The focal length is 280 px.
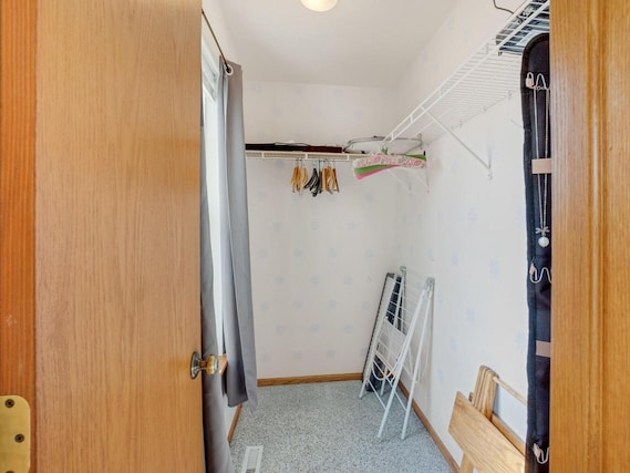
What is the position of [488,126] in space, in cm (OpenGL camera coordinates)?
(82, 52, -135)

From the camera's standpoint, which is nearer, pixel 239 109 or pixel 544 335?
pixel 544 335

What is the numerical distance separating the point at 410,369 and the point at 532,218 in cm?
177

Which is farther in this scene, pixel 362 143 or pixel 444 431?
pixel 362 143

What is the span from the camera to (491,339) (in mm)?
1365

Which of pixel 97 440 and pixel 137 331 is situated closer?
pixel 97 440

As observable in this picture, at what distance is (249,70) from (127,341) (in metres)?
2.25

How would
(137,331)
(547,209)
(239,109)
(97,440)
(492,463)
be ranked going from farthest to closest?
(239,109) → (492,463) → (547,209) → (137,331) → (97,440)

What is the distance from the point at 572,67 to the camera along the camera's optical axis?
0.47 m

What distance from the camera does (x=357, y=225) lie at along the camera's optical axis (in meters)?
2.46

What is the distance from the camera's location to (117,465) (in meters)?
0.46

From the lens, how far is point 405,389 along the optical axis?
223 cm

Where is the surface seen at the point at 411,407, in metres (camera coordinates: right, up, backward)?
(0.68, -1.20, -2.02)

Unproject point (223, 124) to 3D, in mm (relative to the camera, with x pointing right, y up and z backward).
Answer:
(-476, 576, -1450)

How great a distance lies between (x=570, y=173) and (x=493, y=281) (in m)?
1.02

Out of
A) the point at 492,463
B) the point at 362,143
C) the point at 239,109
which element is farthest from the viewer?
the point at 362,143

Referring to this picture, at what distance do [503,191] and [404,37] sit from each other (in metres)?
1.23

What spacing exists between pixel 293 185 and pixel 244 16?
1.12 metres

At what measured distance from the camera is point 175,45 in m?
0.67

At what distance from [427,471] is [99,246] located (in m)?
1.99

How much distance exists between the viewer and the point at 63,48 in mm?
348

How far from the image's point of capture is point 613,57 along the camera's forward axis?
411 millimetres

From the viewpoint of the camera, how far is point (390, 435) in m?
1.84
